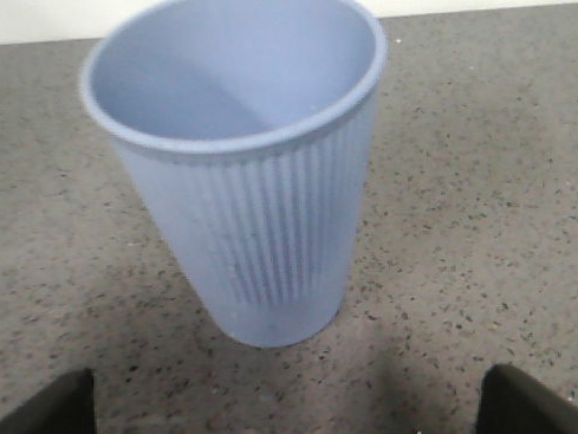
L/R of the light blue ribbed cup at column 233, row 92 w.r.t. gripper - Left
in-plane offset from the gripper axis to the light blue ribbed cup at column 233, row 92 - Left: 2.0 centimeters, up: 5.2 centimeters
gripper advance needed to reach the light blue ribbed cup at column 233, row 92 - 11.0 centimeters
